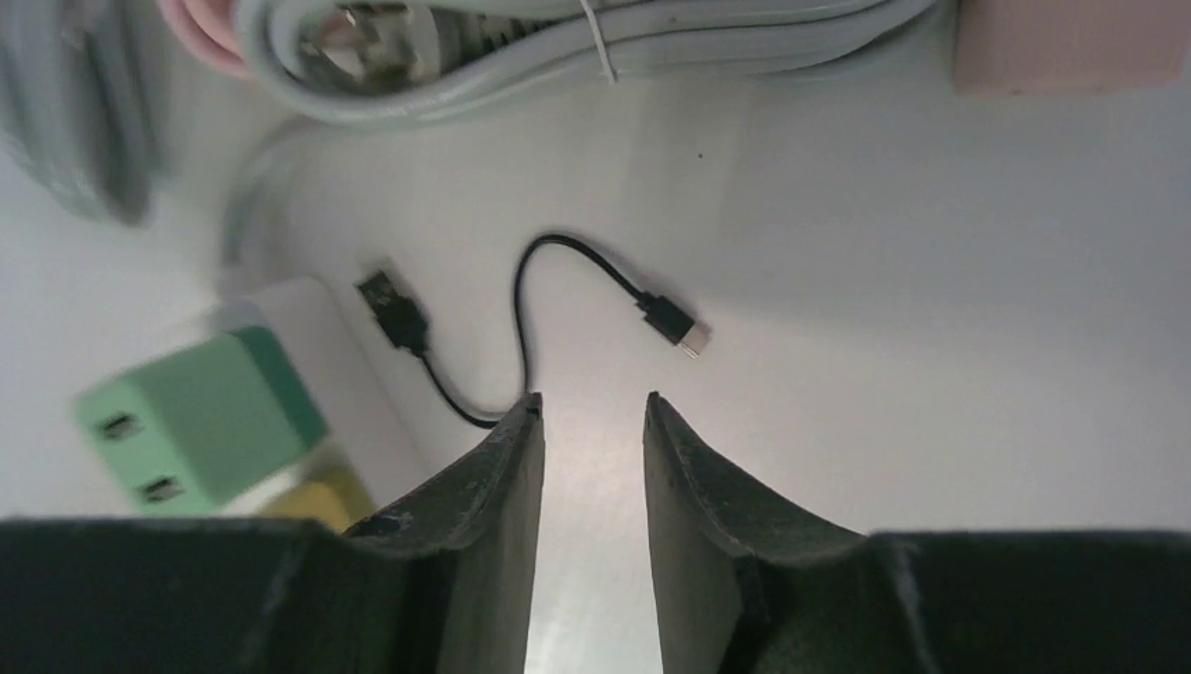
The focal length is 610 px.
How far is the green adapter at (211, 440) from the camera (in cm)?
15.1
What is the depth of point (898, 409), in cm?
18.3
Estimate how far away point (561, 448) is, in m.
0.21
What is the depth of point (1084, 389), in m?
0.17
